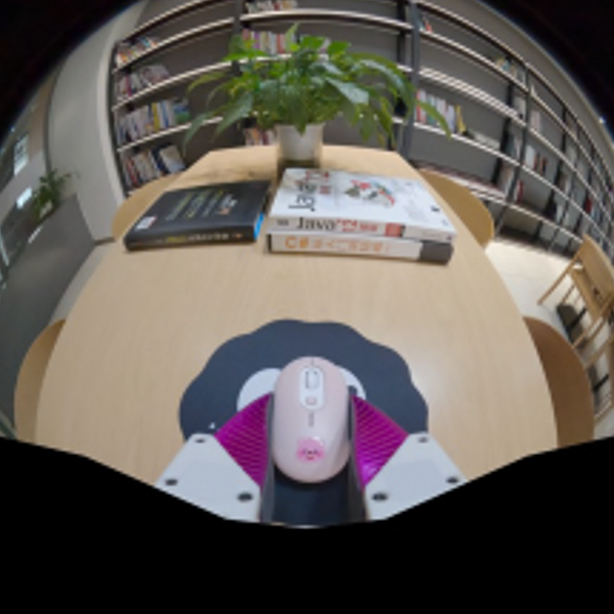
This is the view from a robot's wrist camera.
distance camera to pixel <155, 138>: 1479 mm.
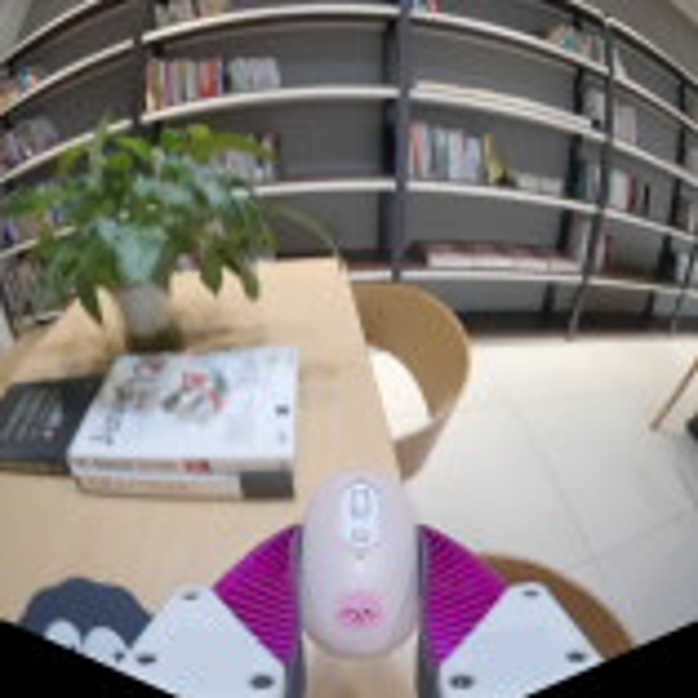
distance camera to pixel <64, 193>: 395 mm.
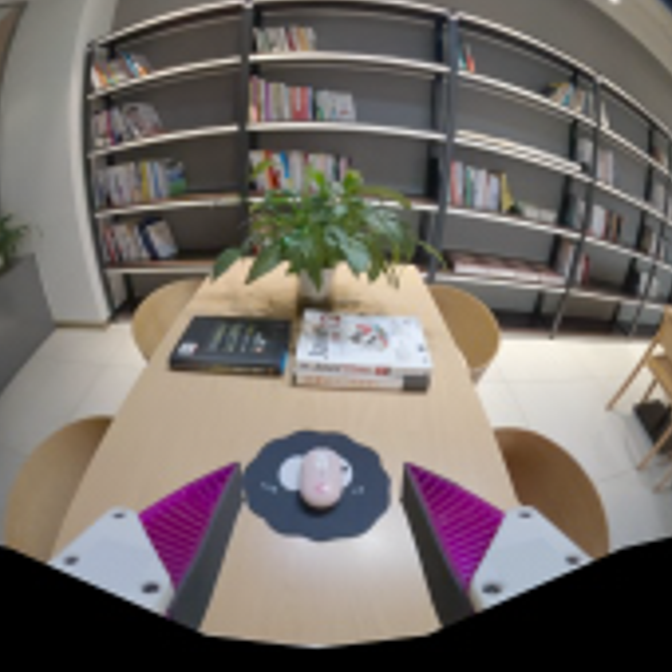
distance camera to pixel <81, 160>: 1541 mm.
